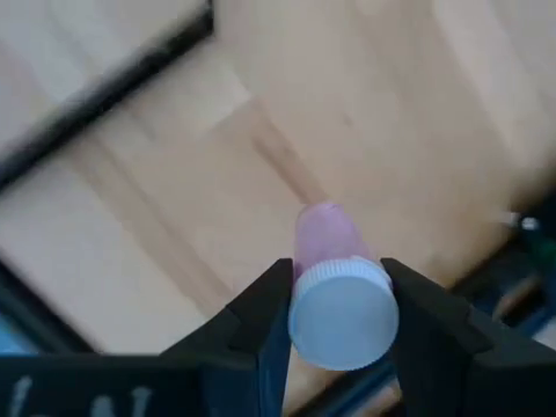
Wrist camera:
Of the spot at (315,72) and the spot at (321,337), the one in front from the camera's view is the spot at (321,337).
The z-distance from the camera to the white cap at (342,315) is 0.081 metres.
For the spot at (189,287) versus the spot at (57,64), the deeper object is the spot at (189,287).
The spot at (430,52) is at a depth of 0.257 metres.
From the viewpoint of this photo, the spot at (531,68) is 0.266 metres away.
The spot at (542,50) sits 0.264 metres from the camera.
